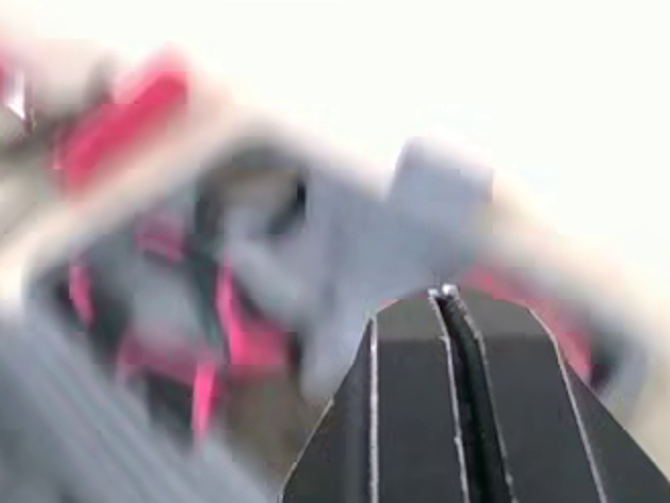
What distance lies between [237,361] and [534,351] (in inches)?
7.24

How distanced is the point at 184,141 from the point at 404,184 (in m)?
0.123

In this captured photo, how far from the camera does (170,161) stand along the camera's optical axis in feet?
1.183

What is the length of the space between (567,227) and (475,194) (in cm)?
3.5

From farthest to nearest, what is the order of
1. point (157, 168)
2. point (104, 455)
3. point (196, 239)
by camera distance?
1. point (157, 168)
2. point (196, 239)
3. point (104, 455)

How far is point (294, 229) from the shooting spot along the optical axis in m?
0.295

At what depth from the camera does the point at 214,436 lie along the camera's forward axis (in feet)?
0.760

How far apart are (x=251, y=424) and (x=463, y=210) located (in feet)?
0.355

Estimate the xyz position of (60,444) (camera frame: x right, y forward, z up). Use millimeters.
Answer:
(-84, 243, -59)

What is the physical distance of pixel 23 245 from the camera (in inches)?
13.22

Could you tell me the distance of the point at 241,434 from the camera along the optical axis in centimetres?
23.0

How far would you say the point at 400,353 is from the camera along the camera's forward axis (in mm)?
74

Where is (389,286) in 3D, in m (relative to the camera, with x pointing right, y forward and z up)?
(0.018, 0.262, -0.011)

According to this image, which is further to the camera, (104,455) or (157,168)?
(157,168)

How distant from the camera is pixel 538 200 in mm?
289

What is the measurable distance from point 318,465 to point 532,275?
0.661 feet

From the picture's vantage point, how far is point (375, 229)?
286mm

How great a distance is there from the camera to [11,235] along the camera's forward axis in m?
0.343

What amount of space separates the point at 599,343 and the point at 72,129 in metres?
0.278

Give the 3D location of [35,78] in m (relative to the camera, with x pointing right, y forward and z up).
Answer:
(-0.167, 0.451, 0.096)

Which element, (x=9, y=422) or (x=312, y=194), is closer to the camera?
(x=9, y=422)

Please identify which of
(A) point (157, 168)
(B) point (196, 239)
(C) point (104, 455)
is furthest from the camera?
(A) point (157, 168)
